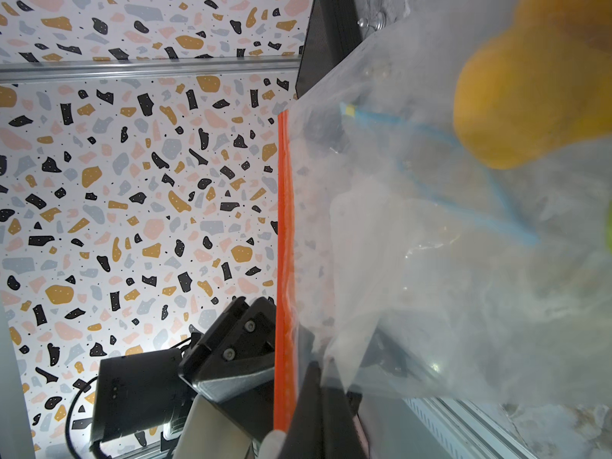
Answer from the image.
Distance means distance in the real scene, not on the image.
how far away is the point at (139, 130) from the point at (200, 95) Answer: 200 mm
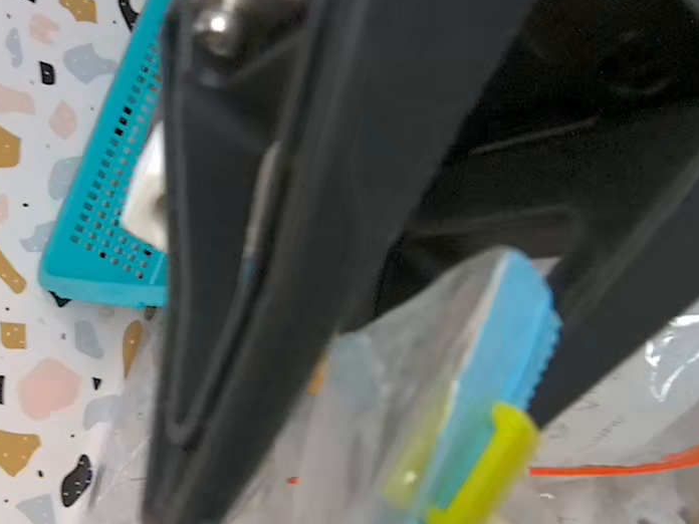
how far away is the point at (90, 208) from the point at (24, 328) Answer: 122 mm
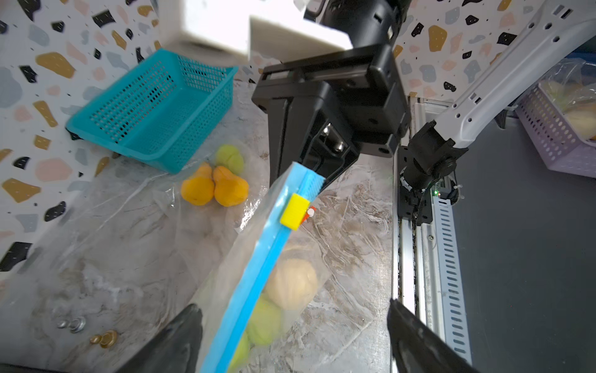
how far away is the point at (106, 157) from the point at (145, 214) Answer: 226 mm
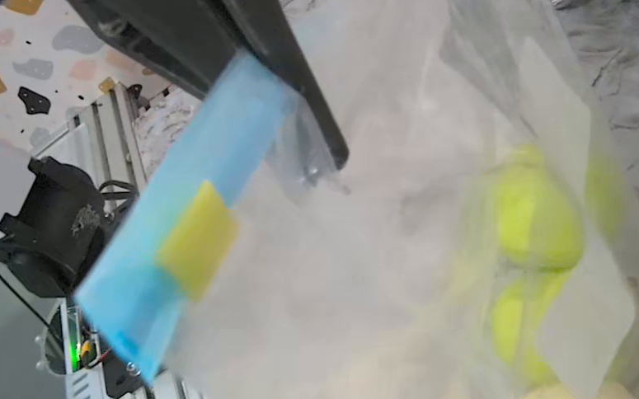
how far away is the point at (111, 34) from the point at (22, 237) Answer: 319 mm
